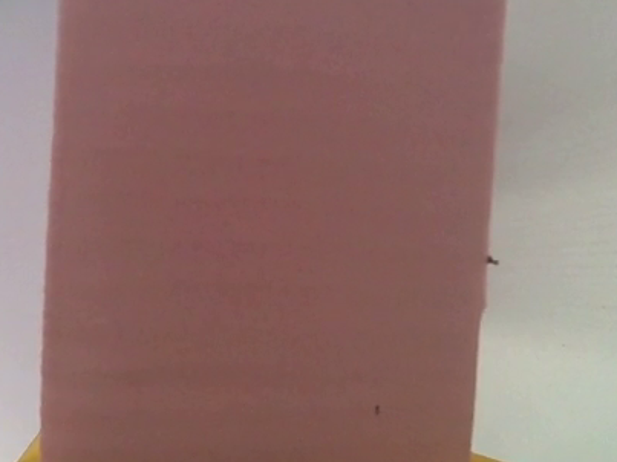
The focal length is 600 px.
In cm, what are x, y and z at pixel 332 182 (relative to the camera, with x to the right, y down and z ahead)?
(0.2, -0.5, 5.9)

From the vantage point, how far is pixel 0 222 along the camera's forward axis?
2.277ft

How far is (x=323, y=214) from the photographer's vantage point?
2.30 inches

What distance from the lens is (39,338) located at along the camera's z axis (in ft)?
2.30

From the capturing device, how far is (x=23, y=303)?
69.9 cm

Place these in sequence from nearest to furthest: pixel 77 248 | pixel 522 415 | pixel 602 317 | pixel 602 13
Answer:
pixel 77 248, pixel 602 13, pixel 602 317, pixel 522 415

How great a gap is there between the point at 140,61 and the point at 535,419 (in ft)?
1.13

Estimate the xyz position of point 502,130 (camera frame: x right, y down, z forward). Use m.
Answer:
(0.077, -0.040, 0.246)

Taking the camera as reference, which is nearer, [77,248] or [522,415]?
[77,248]

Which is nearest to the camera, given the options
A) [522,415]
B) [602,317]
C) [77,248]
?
[77,248]

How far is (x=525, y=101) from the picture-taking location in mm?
227

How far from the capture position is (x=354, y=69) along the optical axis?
0.192 feet

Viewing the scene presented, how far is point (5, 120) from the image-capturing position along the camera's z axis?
2.295 ft

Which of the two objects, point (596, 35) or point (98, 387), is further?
point (596, 35)

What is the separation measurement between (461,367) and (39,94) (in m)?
0.76

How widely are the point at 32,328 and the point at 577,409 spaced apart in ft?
2.02

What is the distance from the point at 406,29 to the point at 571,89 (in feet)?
0.55

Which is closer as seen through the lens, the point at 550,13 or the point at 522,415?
the point at 550,13

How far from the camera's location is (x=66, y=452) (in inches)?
2.12

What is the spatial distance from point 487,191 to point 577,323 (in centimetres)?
22.6

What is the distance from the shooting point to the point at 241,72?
0.184ft

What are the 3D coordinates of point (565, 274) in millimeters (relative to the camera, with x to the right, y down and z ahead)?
(104, 18, 254)

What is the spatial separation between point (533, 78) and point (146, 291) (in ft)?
0.65
